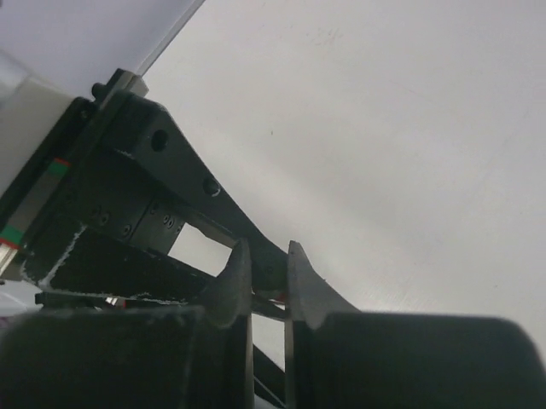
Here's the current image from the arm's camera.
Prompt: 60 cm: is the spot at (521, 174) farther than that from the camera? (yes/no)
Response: No

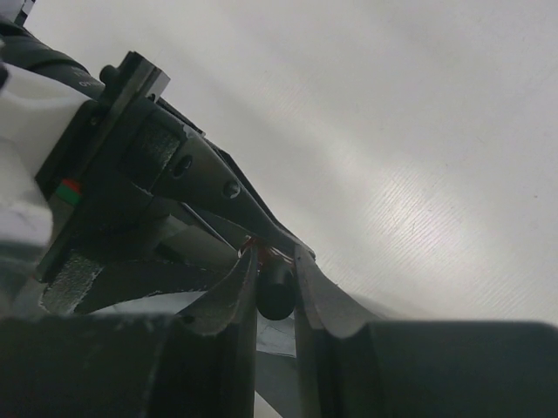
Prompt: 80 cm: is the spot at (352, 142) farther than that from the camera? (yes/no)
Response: No

